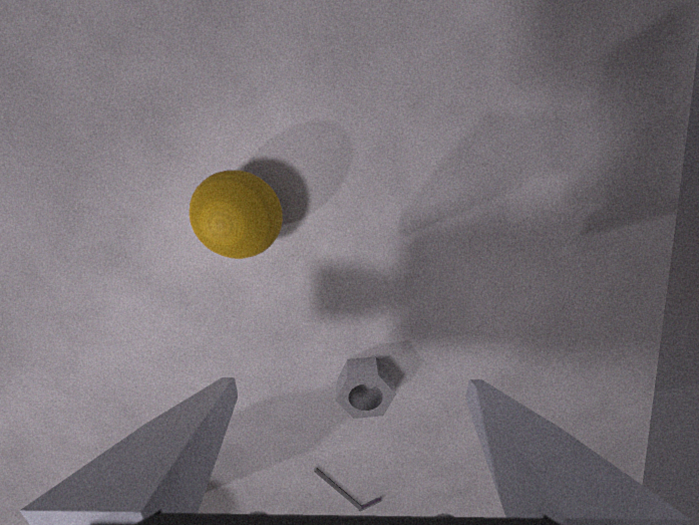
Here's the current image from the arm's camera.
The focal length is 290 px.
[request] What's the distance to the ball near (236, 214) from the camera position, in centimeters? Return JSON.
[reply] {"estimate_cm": 11.3}
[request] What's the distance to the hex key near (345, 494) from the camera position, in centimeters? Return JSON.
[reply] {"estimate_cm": 22.6}
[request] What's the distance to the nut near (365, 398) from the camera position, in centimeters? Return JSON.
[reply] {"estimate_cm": 18.6}
